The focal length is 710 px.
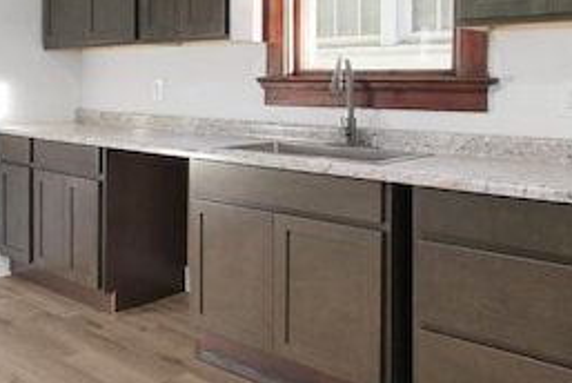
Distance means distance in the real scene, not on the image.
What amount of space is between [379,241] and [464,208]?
32 centimetres

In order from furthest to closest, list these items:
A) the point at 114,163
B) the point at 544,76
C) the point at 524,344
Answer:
the point at 114,163, the point at 544,76, the point at 524,344

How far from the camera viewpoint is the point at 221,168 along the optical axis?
9.85 ft

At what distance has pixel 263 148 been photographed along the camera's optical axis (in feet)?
11.4

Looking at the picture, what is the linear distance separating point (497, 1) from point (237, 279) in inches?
56.6

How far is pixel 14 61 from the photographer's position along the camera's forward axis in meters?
4.14

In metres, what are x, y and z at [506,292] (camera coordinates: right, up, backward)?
(0.64, -0.29, -2.43)

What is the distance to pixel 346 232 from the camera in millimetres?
2699

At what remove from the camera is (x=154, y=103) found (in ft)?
13.7

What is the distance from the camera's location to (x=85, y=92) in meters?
4.58

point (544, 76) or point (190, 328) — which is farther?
point (190, 328)

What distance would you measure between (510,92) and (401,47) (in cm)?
55

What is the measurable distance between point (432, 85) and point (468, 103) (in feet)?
0.51

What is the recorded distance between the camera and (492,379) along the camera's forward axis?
8.18 ft

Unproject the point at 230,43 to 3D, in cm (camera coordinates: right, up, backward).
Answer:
(-29, 78, -371)

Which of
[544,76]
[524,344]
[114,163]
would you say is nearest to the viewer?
[524,344]

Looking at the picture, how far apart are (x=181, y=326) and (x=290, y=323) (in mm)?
907

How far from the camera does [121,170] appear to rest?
359 cm

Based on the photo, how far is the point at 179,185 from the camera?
3967 millimetres

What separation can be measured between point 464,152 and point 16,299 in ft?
7.91

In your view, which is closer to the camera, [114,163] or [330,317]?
[330,317]

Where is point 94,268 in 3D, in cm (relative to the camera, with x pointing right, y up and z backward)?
(-99, -40, -361)

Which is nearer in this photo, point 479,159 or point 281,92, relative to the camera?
point 479,159
